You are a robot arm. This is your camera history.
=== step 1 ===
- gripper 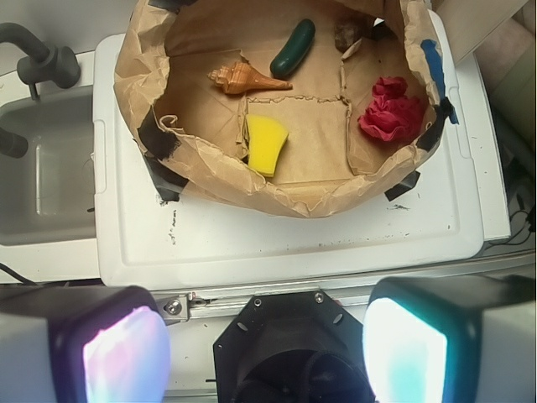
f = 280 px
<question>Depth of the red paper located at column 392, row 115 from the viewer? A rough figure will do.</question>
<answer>25 centimeters</answer>
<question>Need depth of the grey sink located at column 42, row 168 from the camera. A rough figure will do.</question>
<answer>38 centimeters</answer>
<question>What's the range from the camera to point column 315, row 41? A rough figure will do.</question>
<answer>30 centimeters</answer>
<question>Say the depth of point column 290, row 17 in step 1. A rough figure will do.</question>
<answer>29 centimeters</answer>
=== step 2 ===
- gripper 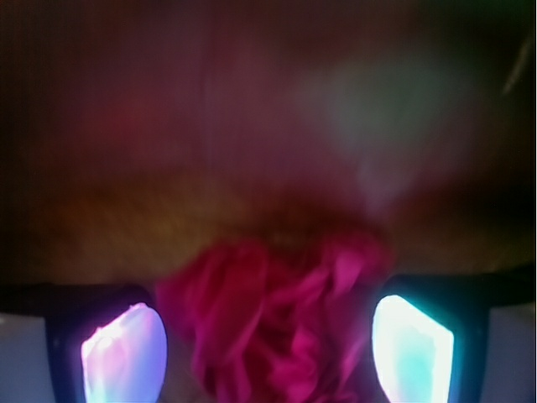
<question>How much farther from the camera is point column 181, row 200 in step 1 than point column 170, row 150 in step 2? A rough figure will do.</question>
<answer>21 centimeters</answer>
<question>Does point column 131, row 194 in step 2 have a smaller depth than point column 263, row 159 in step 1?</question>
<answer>yes</answer>
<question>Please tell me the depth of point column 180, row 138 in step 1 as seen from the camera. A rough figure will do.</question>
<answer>16 centimeters</answer>
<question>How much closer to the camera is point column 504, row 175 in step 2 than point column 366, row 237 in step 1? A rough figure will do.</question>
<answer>19 centimeters</answer>
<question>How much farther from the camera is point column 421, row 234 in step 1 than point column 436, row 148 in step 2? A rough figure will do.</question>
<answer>19 centimeters</answer>
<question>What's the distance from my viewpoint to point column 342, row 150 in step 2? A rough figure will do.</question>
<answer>9 centimeters</answer>
